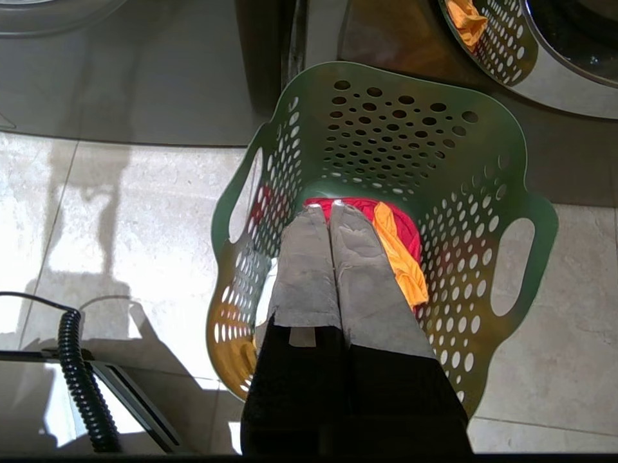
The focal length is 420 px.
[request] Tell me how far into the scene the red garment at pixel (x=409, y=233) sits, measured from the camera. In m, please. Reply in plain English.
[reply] The camera is separated from the red garment at pixel (x=409, y=233) by 0.647 m.
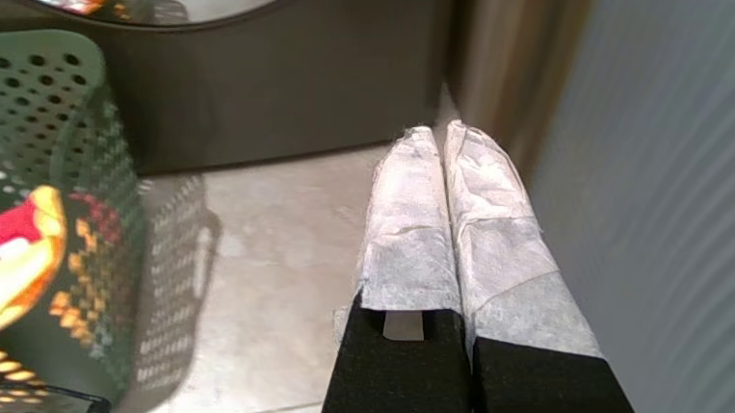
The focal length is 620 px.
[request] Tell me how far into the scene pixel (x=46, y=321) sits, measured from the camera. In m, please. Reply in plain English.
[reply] The camera is separated from pixel (x=46, y=321) by 0.577 m.
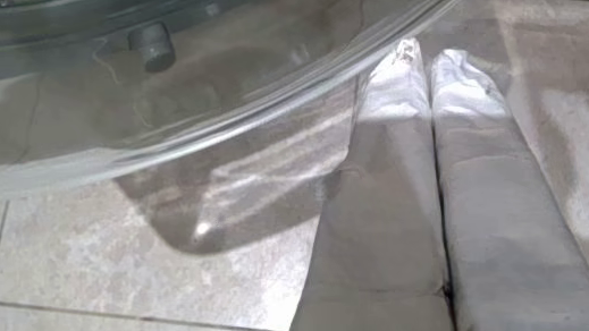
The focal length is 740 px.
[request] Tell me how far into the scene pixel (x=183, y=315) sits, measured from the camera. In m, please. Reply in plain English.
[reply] The camera is separated from pixel (x=183, y=315) by 0.737 m.
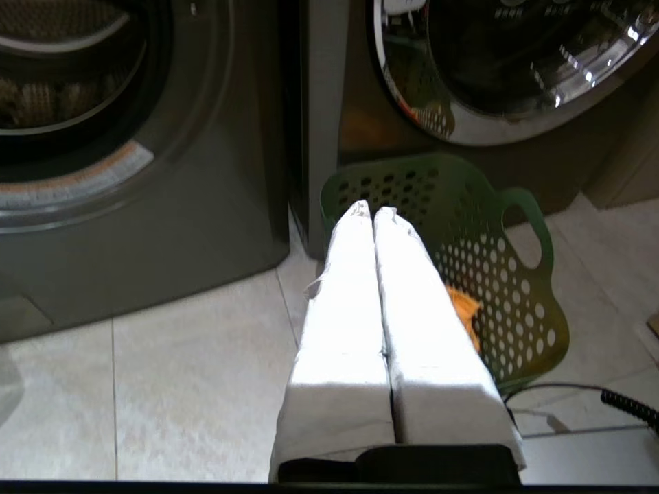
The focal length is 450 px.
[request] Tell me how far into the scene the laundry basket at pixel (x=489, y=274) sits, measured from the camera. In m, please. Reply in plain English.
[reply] The camera is separated from the laundry basket at pixel (x=489, y=274) by 0.729 m.
